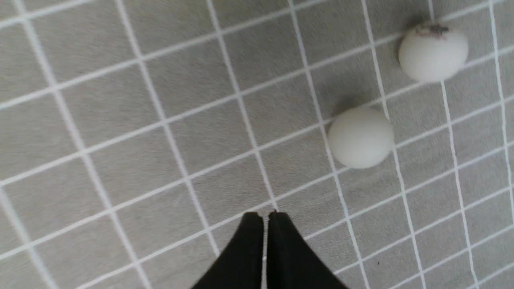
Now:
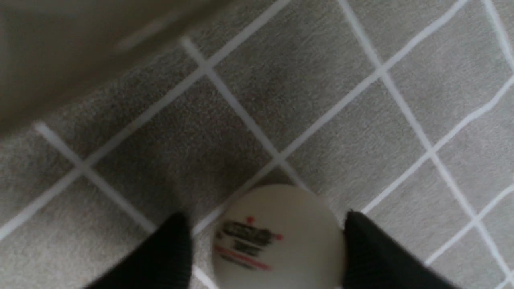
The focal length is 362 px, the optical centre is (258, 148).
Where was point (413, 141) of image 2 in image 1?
[491, 38]
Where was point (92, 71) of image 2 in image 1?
out of view
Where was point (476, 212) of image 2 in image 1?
[504, 94]
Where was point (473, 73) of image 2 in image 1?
out of view
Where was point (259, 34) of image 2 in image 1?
out of view
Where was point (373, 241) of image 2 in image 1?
on the gripper
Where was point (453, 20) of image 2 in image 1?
out of view
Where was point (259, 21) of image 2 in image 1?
out of view
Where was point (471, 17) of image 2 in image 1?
out of view
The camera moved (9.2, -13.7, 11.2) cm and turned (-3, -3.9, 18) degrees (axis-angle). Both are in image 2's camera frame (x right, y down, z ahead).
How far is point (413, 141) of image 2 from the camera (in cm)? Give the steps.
In image 1: (491, 38)
Lens distortion: small
With the camera's turn undone = (491, 38) rotated by (3, 3.9, -18) degrees = (480, -64)
Shift in y = -64 - 141 = -205 px
Pixels from centre = -64 - 148 = -212 px
Depth = (focal length * move down - pixels from centre * move ahead) / shift = (362 * (-13.7) - (-212) * 11.2) / (-205) = (-4959.4 - (-2374.4)) / (-205) = -2585 / (-205) = 12.6 cm
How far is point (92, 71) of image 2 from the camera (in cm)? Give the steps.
In image 1: out of view, so can't triangulate
Estimated depth ≈ 10.1 cm
